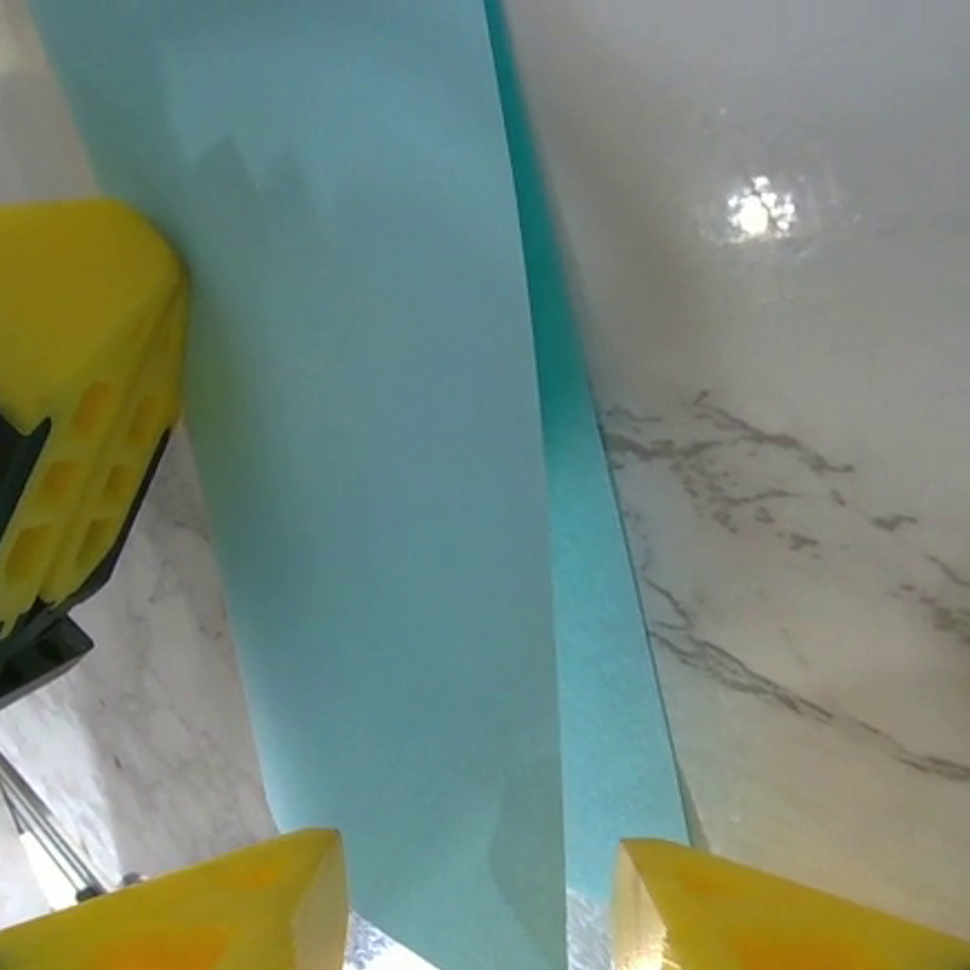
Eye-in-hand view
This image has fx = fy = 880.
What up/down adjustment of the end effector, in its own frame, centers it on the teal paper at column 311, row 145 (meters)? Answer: Shift 0.071 meters up.
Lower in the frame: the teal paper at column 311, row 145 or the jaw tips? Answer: In the frame, the jaw tips appear lower than the teal paper at column 311, row 145.
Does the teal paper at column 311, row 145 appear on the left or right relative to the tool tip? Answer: It's left for the teal paper at column 311, row 145.
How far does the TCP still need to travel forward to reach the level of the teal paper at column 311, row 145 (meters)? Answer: That'd be 0.045 meters.
